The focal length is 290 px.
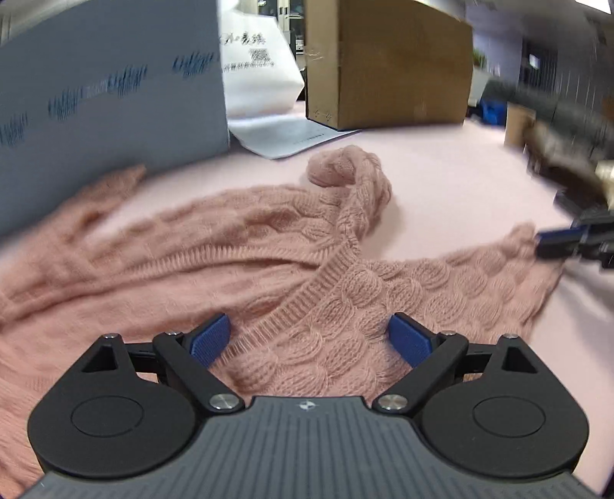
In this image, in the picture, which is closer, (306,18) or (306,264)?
(306,264)

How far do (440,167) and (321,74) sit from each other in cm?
27.6

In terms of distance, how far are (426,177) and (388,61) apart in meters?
0.268

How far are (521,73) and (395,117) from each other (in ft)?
18.971

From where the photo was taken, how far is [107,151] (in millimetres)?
289

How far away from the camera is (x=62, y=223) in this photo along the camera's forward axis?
0.221m

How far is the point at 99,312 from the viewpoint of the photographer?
150 mm

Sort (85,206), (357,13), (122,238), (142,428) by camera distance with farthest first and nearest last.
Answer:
1. (357,13)
2. (85,206)
3. (122,238)
4. (142,428)

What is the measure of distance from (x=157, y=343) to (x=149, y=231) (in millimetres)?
152

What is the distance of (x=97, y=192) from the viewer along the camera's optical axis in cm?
27.6

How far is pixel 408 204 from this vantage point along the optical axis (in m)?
0.276

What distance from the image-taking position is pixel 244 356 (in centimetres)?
13.5

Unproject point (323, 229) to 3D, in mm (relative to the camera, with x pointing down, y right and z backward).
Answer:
(-15, 11, -216)

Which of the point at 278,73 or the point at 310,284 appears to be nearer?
the point at 310,284

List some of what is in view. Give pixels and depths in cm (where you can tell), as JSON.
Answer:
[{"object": "pink cable-knit sweater", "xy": [238, 268]}, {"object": "pink table", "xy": [461, 172], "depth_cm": 35.5}, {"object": "knit", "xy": [345, 169], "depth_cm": 24.8}, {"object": "ribbed band", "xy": [319, 280]}]

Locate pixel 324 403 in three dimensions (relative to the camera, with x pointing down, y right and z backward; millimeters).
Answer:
(35, 4, -59)

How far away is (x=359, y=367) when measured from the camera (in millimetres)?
130

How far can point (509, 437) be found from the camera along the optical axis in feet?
0.131
